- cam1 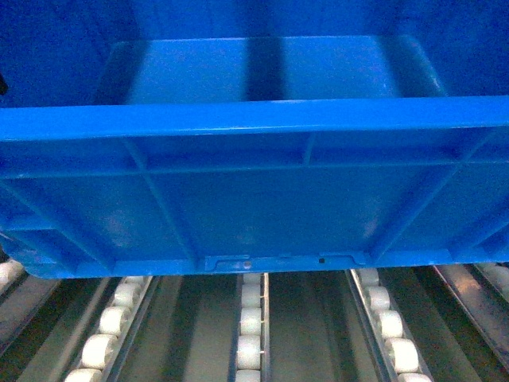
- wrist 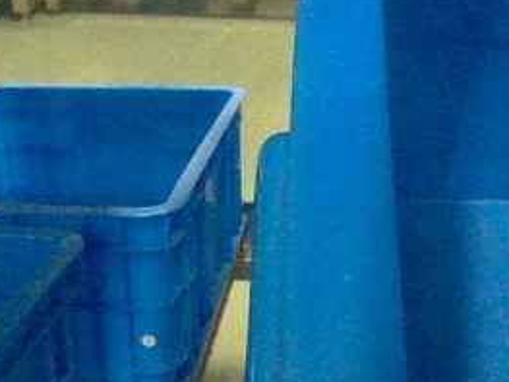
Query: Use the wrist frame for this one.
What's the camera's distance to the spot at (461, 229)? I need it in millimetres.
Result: Somewhere near 304 millimetres.
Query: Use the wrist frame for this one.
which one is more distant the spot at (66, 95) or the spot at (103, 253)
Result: The spot at (66, 95) lies farther out.
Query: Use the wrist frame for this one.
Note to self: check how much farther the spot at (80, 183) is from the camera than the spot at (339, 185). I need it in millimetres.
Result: By about 845 millimetres.
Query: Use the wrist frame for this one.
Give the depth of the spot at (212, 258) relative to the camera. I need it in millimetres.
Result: It's 707 millimetres away.
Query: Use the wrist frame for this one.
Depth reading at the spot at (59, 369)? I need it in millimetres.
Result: Close to 482 millimetres.
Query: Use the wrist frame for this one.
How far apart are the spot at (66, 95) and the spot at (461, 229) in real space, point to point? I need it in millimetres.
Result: Roughly 712 millimetres in a straight line.
